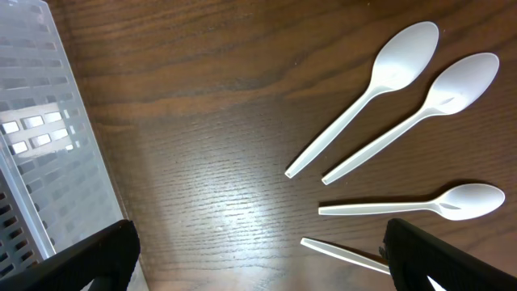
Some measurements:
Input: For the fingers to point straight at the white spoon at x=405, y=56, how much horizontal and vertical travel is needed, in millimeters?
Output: right: 116 / up: 49
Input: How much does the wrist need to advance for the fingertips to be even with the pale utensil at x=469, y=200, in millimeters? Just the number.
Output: 123
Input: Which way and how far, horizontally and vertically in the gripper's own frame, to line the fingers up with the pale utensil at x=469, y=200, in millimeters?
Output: right: 194 / down: 74
